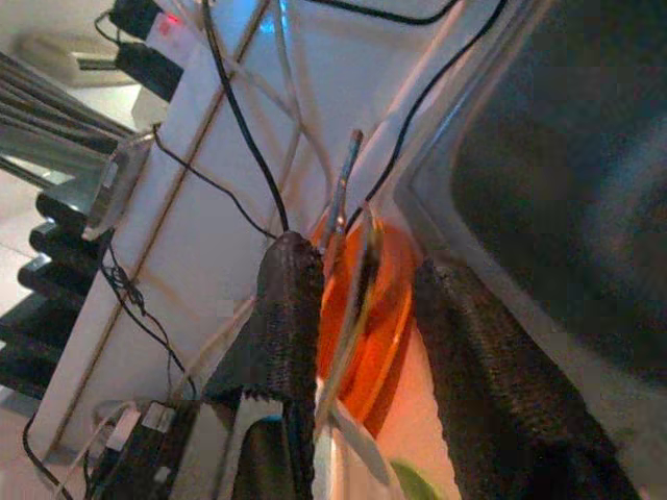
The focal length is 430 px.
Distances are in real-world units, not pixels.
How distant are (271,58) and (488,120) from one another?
21.7 centimetres

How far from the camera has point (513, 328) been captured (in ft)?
0.232

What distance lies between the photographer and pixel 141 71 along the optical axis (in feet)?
1.554

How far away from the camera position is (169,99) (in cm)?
48.5

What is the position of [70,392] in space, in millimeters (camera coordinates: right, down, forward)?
(-380, 195, 596)

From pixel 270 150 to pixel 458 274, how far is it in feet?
1.287

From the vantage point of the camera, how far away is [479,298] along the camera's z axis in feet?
0.254

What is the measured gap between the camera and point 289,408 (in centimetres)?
6.1

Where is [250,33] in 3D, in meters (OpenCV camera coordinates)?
(-0.084, -0.214, 0.402)

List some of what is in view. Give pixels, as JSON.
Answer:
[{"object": "orange bowl", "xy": [388, 325]}]

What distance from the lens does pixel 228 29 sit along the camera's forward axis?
0.398 meters

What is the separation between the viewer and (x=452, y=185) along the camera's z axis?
330 millimetres

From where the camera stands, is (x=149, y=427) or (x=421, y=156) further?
(x=149, y=427)

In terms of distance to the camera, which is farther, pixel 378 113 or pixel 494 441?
pixel 378 113

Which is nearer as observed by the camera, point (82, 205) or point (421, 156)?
point (421, 156)

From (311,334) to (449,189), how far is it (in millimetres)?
278

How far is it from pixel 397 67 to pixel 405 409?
341 mm

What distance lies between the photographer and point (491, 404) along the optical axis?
6.3 cm
